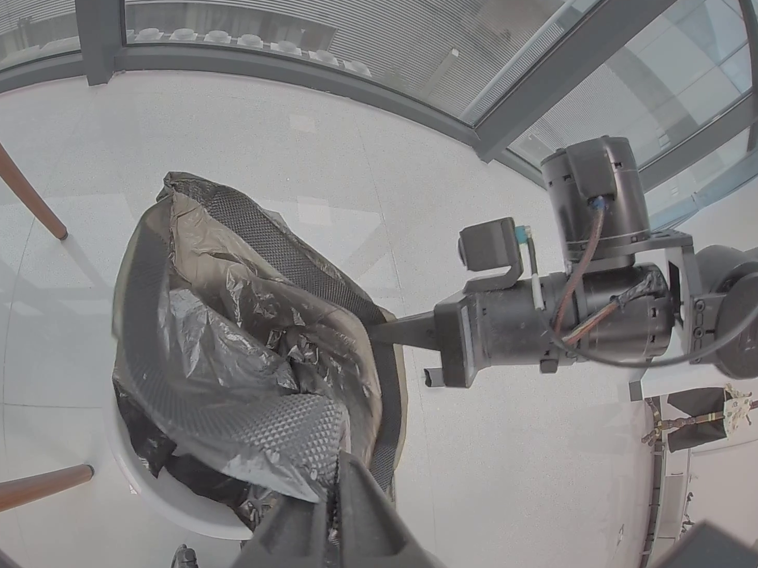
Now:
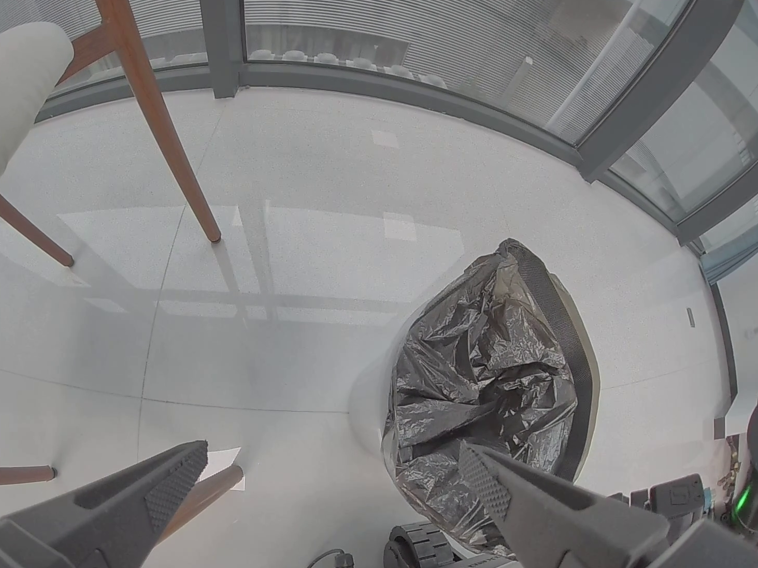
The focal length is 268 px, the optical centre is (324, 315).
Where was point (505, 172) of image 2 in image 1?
[390, 152]
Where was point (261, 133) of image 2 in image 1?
[126, 120]
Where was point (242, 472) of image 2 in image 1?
[93, 471]
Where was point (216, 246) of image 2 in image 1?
[65, 242]
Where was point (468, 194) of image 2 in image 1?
[340, 173]
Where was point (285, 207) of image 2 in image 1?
[134, 196]
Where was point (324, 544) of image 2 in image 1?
[183, 542]
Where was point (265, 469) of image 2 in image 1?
[114, 468]
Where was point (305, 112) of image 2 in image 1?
[177, 94]
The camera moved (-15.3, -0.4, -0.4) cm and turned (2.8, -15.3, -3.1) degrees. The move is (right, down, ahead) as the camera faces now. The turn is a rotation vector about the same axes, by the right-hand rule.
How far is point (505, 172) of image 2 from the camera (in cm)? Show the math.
In image 1: (390, 152)
Lens distortion: too large to triangulate
Estimated depth ≈ 68.9 cm
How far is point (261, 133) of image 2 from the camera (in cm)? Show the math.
In image 1: (126, 120)
Lens distortion: too large to triangulate
Estimated depth ≈ 60.4 cm
